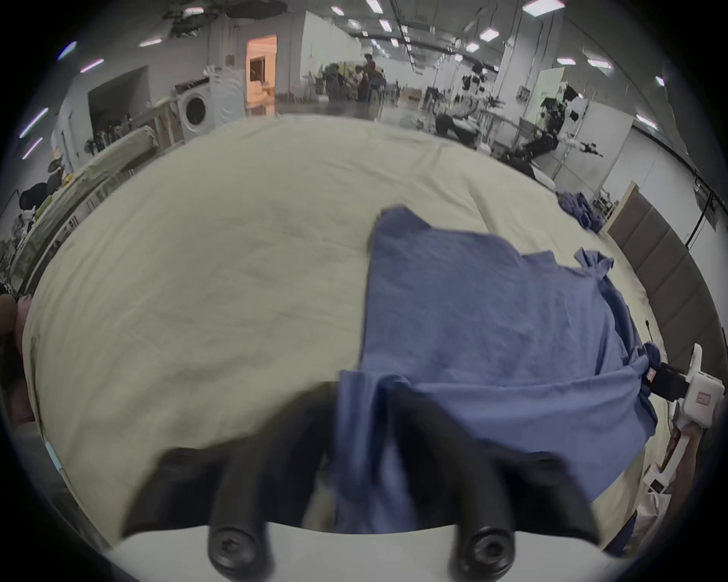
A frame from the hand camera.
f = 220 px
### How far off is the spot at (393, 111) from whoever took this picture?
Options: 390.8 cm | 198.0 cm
390.8 cm

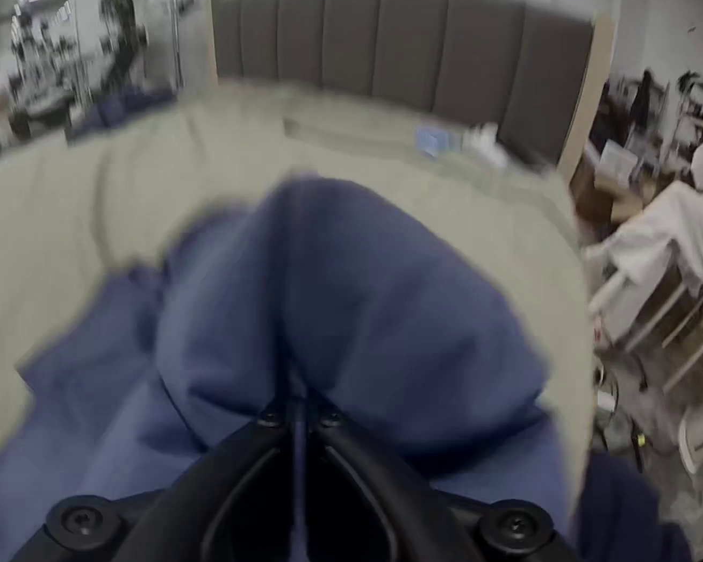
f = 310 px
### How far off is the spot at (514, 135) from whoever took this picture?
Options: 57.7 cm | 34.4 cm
57.7 cm

